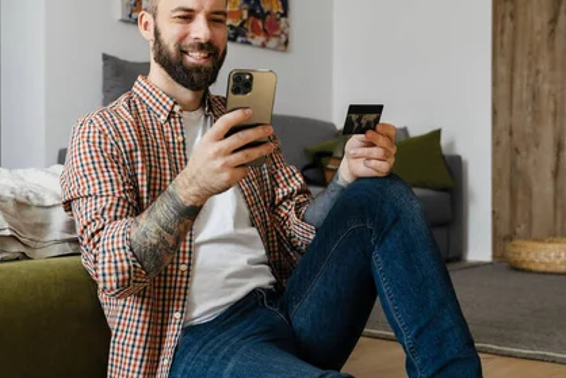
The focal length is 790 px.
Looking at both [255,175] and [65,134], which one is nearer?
[255,175]

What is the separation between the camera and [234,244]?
1435 millimetres

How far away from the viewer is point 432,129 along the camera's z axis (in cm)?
473

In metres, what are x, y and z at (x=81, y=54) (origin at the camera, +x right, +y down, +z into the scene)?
(-0.93, -0.62, 3.65)

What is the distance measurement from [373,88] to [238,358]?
394 cm

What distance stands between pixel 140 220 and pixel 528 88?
3605 mm

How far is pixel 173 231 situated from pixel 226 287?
0.26 m

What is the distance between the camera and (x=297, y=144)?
418 cm

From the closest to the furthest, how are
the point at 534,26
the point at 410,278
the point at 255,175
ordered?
1. the point at 410,278
2. the point at 255,175
3. the point at 534,26

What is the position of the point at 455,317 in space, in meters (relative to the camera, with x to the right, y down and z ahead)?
(0.27, 0.20, 1.25)

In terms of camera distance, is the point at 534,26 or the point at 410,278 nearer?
the point at 410,278

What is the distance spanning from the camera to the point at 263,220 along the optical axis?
1533 mm

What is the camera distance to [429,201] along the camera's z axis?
413cm

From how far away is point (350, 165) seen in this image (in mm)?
1433

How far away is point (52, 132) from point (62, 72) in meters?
0.28

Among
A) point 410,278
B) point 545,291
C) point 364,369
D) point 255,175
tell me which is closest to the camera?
point 410,278

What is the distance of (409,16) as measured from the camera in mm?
4844

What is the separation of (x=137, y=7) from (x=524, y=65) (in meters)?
2.12

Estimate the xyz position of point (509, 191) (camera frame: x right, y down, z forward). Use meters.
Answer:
(1.27, 0.02, 4.47)

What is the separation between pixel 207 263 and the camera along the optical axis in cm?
139

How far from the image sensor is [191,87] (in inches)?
56.2

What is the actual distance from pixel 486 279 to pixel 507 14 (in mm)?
1613

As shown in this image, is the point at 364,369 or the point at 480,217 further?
the point at 480,217
